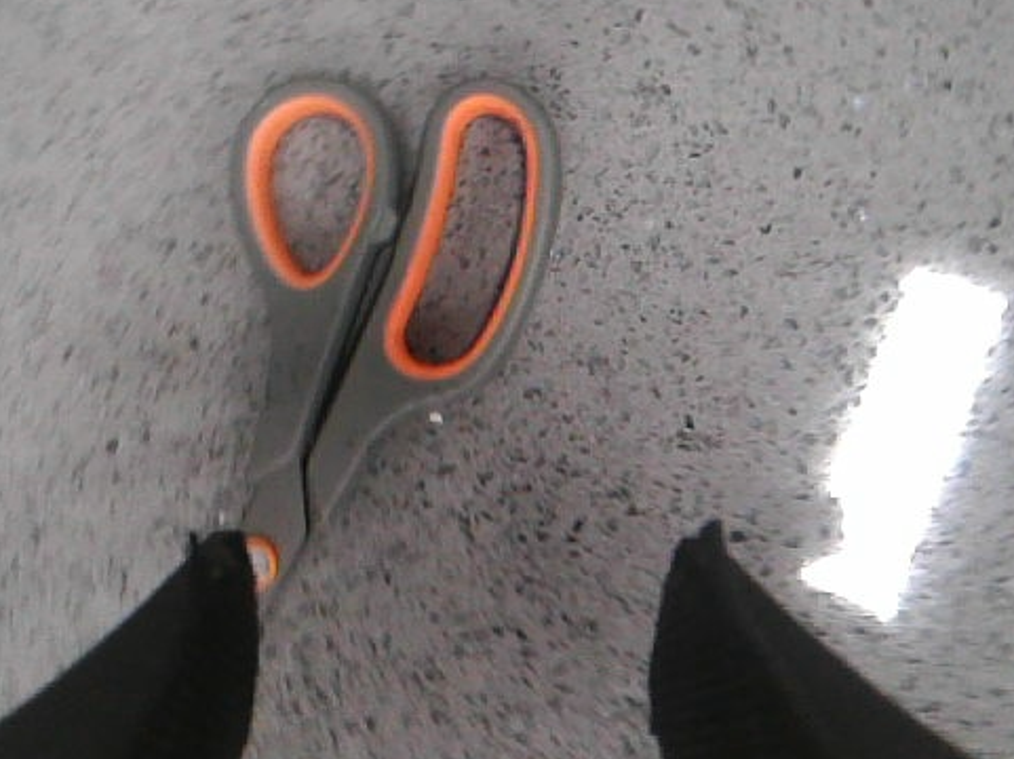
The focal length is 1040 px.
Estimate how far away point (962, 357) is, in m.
0.222
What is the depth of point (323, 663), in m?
0.242
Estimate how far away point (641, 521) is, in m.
0.231
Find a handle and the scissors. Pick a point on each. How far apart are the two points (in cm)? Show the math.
Handle: at (386, 382), depth ≈ 23.2 cm
Scissors: at (344, 367), depth ≈ 23.9 cm
Difference across the image ≈ 1.1 cm
Depth difference = 23.9 − 23.2 = 0.7 cm
Total distance = √(difference across the image² + depth difference²) = √(1.1² + 0.7²) = 1.3 cm
